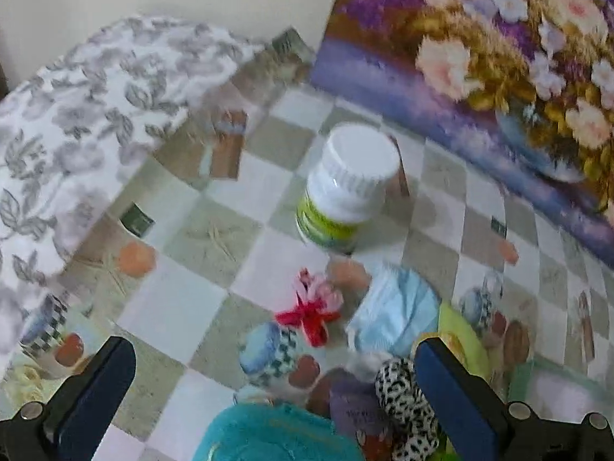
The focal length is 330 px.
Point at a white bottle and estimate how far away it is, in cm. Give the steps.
Position in the image: (344, 194)
Endpoints: (311, 171), (383, 203)
Size in the image = √((383 − 311)² + (203 − 171)²) = 79 px
Actual size ≈ 5.5 cm
Depth = focal length × actual size / size in the image = 330 × 5.5 / 79 = 23.0 cm
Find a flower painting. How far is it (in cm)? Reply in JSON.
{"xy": [488, 21], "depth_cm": 24.6}
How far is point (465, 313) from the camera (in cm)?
27.2
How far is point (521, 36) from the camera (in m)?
0.237
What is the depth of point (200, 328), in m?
0.240
